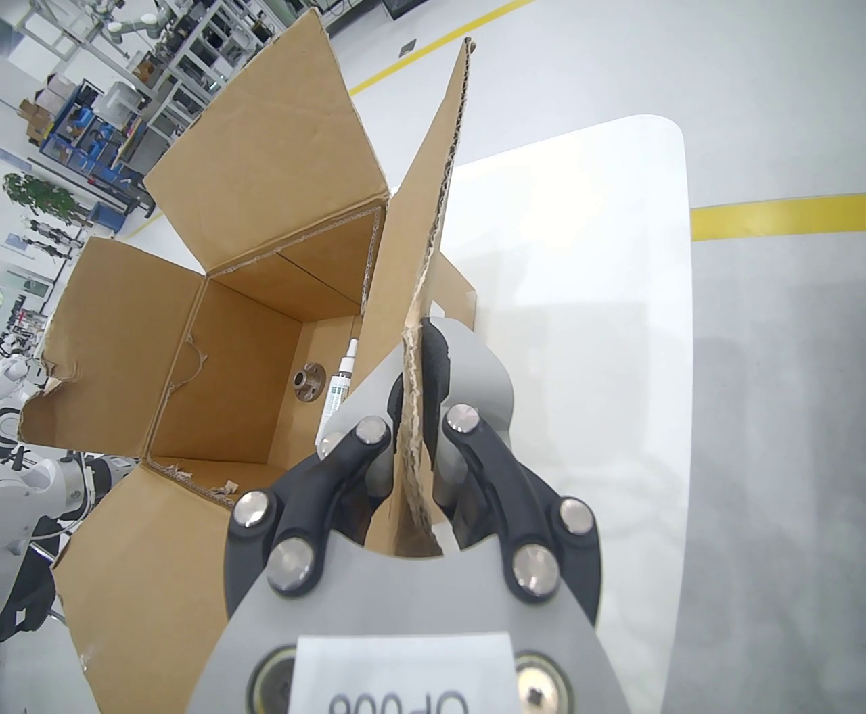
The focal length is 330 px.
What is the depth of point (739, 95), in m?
0.804
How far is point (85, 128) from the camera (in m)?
3.940
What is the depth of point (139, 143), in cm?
403.8
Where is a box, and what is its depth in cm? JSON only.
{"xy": [236, 352], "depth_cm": 43.6}
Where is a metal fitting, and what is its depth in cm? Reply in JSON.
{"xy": [307, 382], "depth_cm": 44.5}
